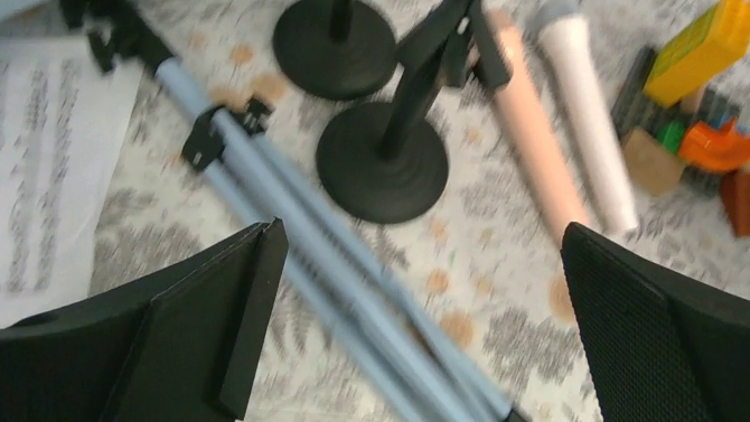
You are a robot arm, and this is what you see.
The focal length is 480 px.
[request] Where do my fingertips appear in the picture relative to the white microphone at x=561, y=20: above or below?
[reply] In the picture, the fingertips are below the white microphone at x=561, y=20.
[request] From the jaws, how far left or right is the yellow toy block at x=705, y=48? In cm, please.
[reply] Just about 24.9 cm right.
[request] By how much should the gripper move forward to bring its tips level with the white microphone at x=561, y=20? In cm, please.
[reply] 31.5 cm ahead.
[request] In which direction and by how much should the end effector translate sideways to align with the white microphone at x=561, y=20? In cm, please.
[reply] 12.9 cm right to line up with the white microphone at x=561, y=20.
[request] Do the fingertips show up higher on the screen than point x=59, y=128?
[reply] No.
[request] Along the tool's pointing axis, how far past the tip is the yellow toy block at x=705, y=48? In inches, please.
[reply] That'd be 10.6 in.
